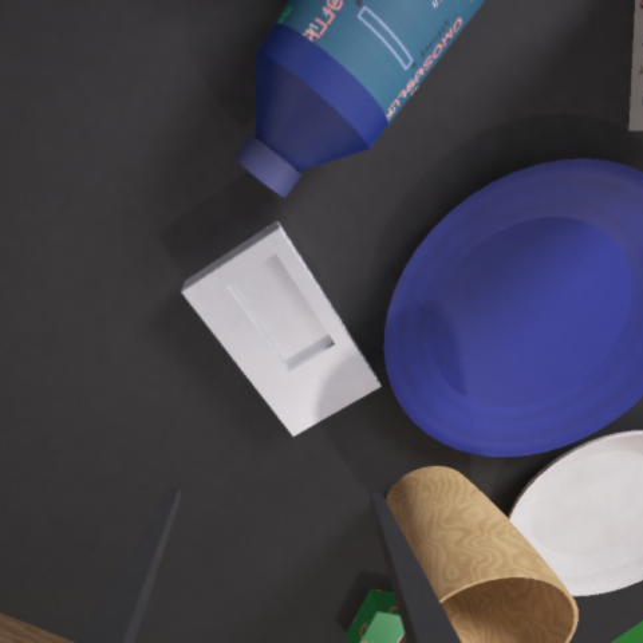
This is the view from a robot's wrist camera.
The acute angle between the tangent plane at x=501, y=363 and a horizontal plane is 0°.
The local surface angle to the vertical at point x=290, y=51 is 50°.
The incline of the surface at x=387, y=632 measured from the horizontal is 0°.
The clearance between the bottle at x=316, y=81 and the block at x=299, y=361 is 18 millimeters.
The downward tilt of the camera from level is 66°.
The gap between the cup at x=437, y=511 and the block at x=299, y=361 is 84 millimeters.
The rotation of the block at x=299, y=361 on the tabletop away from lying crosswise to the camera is 60°.
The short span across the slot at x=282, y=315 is 32 millimeters.
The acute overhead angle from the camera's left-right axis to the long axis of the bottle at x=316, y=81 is 50°.
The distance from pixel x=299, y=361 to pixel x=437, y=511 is 128 millimeters.
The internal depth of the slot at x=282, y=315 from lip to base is 4 millimeters.
